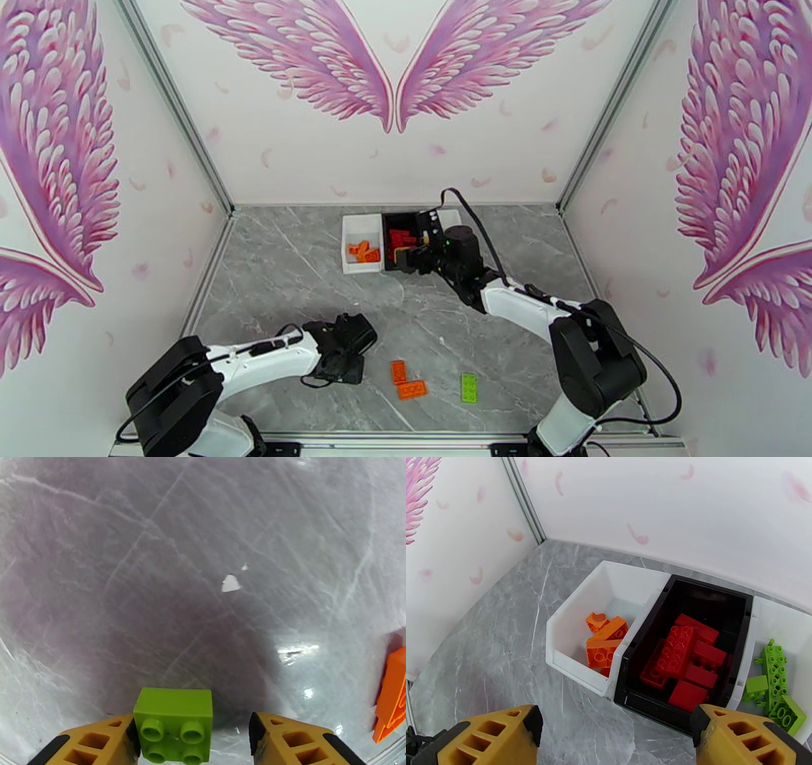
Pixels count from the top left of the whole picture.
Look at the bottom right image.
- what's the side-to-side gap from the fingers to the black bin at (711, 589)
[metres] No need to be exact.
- It's 0.12 metres to the right.
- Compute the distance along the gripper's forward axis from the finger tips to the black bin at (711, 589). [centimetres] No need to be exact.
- 18 centimetres along the approach axis.
